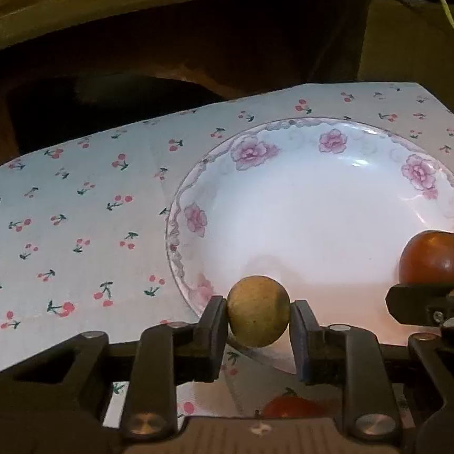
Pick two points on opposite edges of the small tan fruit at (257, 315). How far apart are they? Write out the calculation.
True size ≈ 2.7 cm
Opposite edges: (257, 275), (257, 347)
Apparent size = 347 - 275 = 72 px
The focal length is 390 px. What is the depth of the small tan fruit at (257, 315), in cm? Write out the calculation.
Depth = focal length × true size / apparent size = 390 × 2.7 / 72 = 14.6 cm
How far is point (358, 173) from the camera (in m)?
0.27
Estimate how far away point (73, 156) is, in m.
0.29
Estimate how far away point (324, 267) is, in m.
0.22
